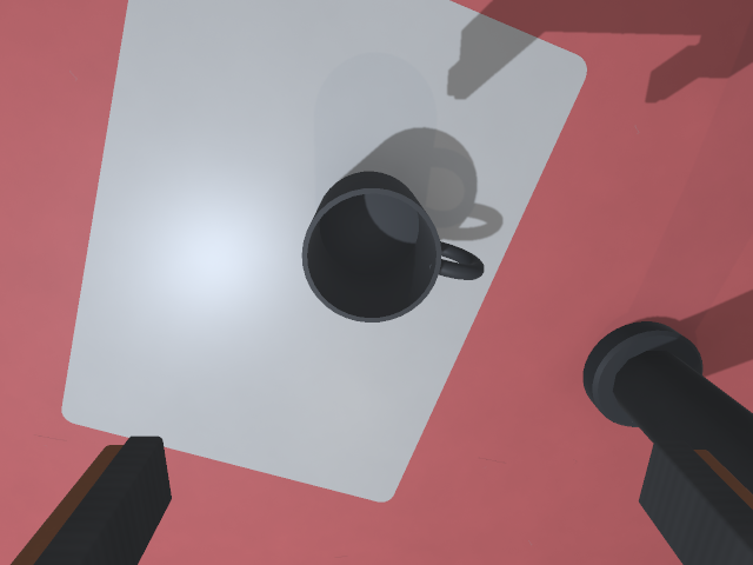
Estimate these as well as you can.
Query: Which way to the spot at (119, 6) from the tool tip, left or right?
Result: Left
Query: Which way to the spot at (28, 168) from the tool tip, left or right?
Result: Left
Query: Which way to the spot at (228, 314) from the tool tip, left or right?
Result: Left
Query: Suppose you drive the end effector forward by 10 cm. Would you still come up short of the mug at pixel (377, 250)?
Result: Yes
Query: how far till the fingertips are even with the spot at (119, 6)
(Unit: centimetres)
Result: Approx. 25.7 cm
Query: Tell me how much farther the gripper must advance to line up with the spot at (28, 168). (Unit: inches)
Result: Approx. 10.1 in
